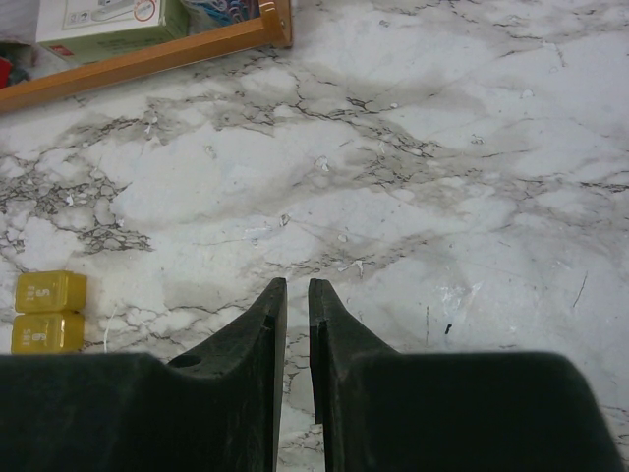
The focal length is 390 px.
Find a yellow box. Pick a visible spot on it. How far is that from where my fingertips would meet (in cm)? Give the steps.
Where the fingertips would meet: pixel (298, 285), depth ≈ 14.9 cm
Yellow box: pixel (57, 290), depth ≈ 26.5 cm
Forward = object depth − fingertip depth = 26.5 − 14.9 = 11.6 cm
Right of the fingertips ≈ -17.3 cm
Down from the fingertips ≈ 1.8 cm
Total distance = √(forward² + right² + down²) = √(11.6² + (-17.3)² + 1.8²) = 20.9 cm
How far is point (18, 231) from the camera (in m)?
0.315
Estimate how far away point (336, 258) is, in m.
0.245
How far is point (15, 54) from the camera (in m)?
0.334
